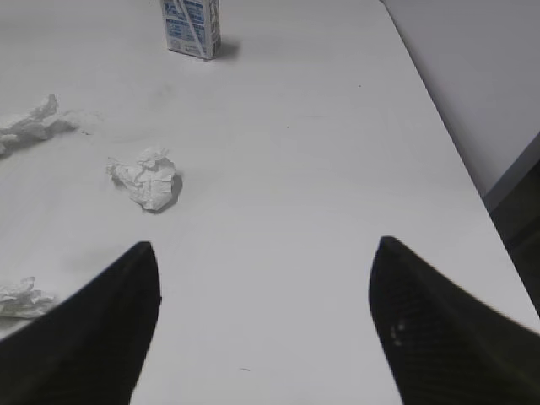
From the camera's viewpoint, is pixel (63, 264) closer in than pixel (357, 202)?
Answer:
Yes
From the camera's viewpoint, is pixel (324, 59) closer in than pixel (509, 45)?
Answer:
No
From the camera's viewpoint, is pixel (86, 353) closer in than pixel (92, 92)?
Answer:
Yes
How far away does pixel (176, 31) sit from the point where this was shot? [cm]
Answer:
50.2
